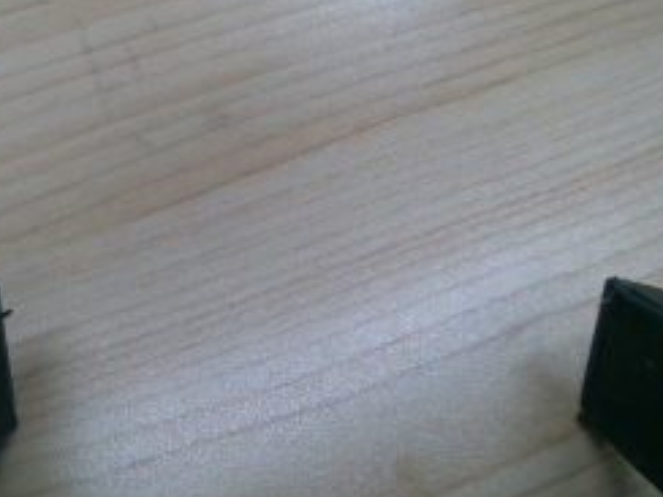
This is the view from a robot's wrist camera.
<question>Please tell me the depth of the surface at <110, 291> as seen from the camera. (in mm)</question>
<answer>Approx. 103 millimetres</answer>
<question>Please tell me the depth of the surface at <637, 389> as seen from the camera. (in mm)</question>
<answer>Approx. 83 millimetres</answer>
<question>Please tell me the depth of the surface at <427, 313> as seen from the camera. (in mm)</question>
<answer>Approx. 109 millimetres</answer>
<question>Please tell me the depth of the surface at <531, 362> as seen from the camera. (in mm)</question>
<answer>Approx. 107 millimetres</answer>
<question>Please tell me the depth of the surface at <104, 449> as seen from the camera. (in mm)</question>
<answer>Approx. 90 millimetres</answer>
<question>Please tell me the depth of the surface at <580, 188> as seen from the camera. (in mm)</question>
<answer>Approx. 127 millimetres</answer>
